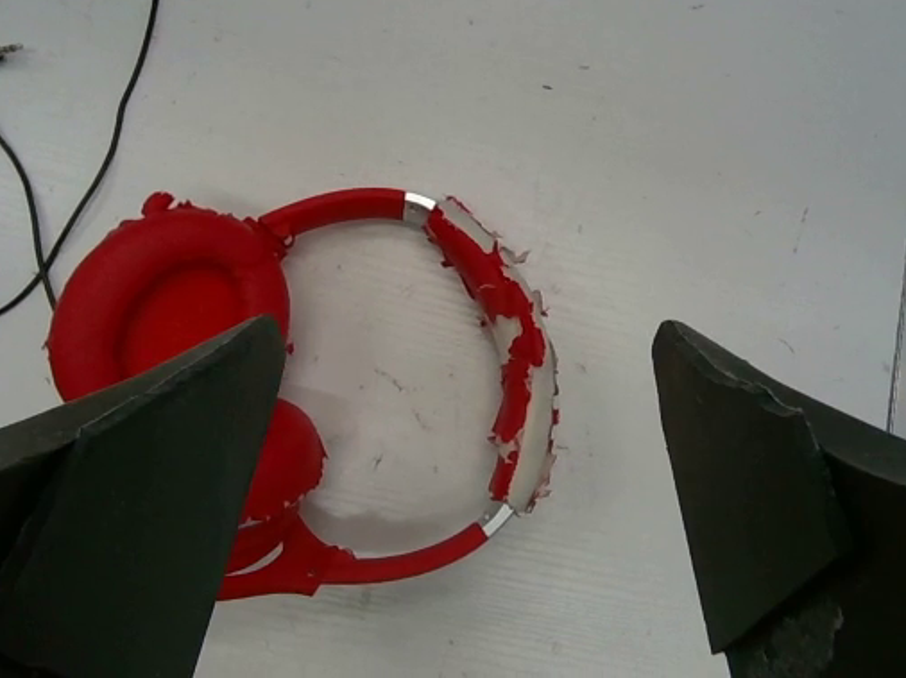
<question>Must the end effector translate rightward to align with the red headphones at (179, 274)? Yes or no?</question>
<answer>no</answer>
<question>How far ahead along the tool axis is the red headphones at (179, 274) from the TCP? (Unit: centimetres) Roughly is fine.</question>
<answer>The remaining forward travel before the fingers are even with the red headphones at (179, 274) is 8 cm.</answer>
